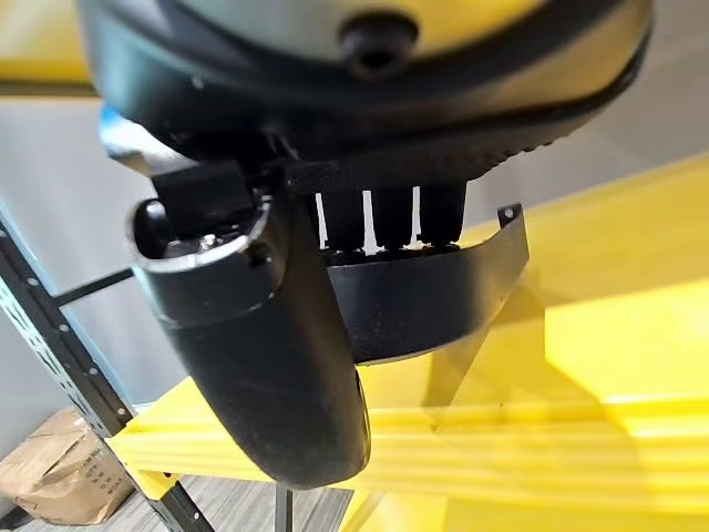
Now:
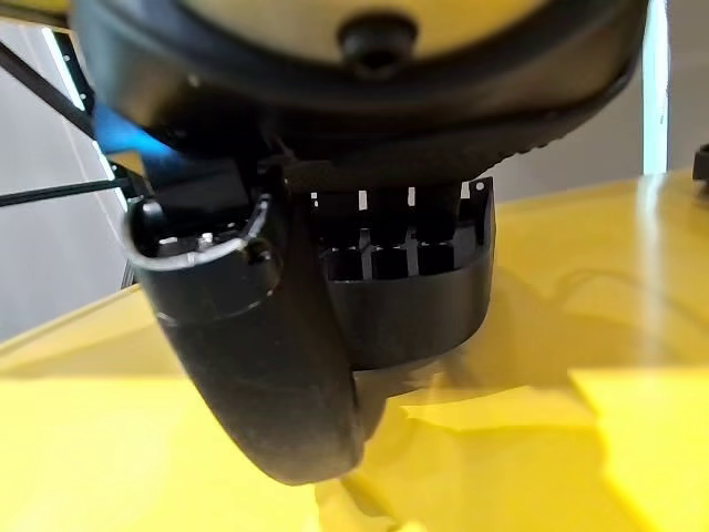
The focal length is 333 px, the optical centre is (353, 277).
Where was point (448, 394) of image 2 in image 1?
[681, 278]
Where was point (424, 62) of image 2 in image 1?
on the gripper
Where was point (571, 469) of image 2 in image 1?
out of view
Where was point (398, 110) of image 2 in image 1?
on the gripper
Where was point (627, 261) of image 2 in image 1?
out of view
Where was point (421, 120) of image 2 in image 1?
on the gripper
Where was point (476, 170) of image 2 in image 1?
on the gripper
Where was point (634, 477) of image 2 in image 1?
out of view
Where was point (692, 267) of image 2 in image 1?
out of view
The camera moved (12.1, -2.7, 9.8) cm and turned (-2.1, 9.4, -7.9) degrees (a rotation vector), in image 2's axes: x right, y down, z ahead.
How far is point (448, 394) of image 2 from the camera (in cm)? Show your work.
In image 1: (681, 278)
Lens distortion: small
Corrected for the turn = (681, 278) rotated by (2.1, -9.4, 7.9) degrees = (585, 302)
Parallax in x = 585 − 448 = 137 px
Pixels from centre = 585 − 353 = 232 px
Depth = (focal length × move right − pixels from centre × move ahead) / parallax = (333 × 12.1 − 232 × 9.8) / 137 = (4029.3 − 2273.6) / 137 = 1755.7 / 137 = 12.8 cm
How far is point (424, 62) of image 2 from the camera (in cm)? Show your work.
In image 1: it moves with the camera, so can't triangulate
Depth ≈ 4.7 cm
